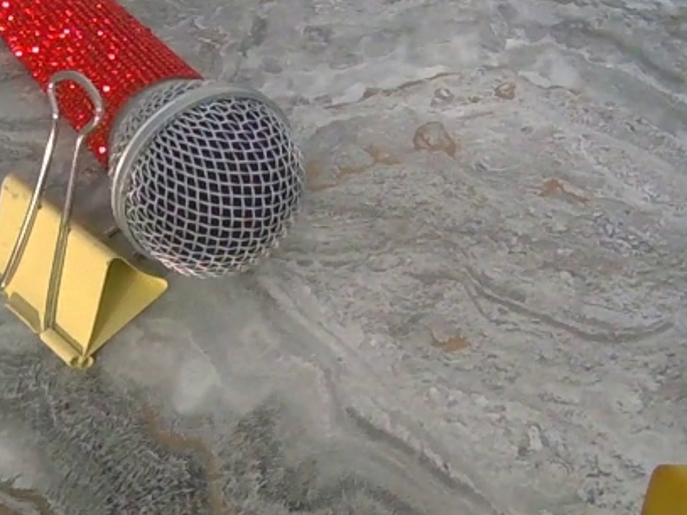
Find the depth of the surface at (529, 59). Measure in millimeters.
240
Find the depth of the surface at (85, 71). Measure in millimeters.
194
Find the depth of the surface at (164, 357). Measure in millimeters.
172
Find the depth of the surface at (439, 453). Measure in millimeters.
154
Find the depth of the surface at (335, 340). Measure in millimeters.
173
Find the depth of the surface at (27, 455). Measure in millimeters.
156
